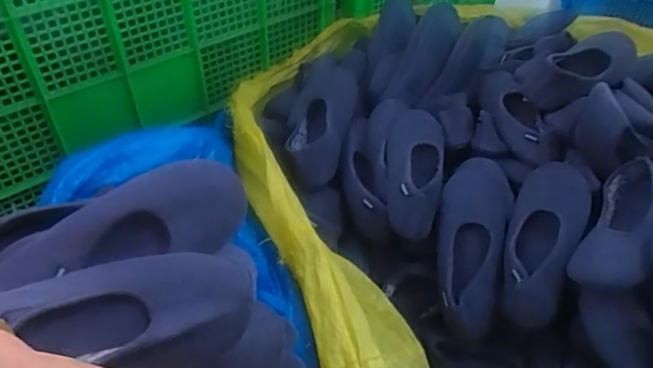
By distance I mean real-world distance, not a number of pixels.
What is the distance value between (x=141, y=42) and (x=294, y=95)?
14.58 inches

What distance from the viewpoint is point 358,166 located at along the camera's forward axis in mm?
949

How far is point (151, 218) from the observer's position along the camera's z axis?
0.510m

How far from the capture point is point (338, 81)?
1068 millimetres

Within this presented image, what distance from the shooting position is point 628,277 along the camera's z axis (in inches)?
27.08

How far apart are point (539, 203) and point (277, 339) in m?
0.505

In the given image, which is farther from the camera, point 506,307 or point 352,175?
point 352,175

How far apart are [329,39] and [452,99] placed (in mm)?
380

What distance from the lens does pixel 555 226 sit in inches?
31.04

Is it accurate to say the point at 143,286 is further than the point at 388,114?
No

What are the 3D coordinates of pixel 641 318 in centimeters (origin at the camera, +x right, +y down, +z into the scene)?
(43.1, 18.4, 71.2)

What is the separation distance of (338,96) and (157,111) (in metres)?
0.369

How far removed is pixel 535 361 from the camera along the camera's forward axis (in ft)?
2.495

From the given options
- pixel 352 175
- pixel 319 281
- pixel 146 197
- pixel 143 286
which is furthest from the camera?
pixel 352 175

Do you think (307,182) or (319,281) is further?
(307,182)

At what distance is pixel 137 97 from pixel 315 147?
0.382 meters

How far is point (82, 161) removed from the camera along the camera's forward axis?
790 mm

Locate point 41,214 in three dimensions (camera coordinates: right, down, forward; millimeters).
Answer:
(-301, 32, 550)

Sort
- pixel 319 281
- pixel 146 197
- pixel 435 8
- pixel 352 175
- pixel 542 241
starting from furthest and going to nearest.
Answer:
pixel 435 8, pixel 352 175, pixel 542 241, pixel 319 281, pixel 146 197

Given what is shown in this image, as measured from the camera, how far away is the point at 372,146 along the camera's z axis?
0.940 metres

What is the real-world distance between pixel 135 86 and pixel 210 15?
0.662 ft

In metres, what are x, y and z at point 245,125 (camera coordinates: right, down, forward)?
(-0.140, -0.102, 0.901)

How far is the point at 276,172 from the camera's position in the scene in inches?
31.93
